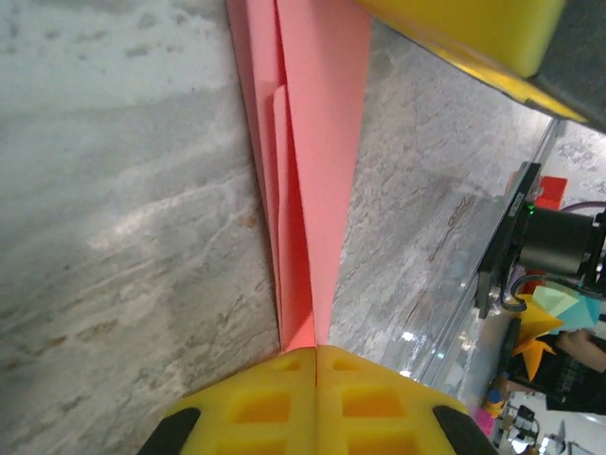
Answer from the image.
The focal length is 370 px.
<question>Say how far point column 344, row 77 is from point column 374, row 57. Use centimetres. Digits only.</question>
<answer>2</answer>
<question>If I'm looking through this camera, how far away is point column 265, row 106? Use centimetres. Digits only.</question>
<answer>7</answer>
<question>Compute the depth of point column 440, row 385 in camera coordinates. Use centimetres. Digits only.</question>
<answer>29</answer>
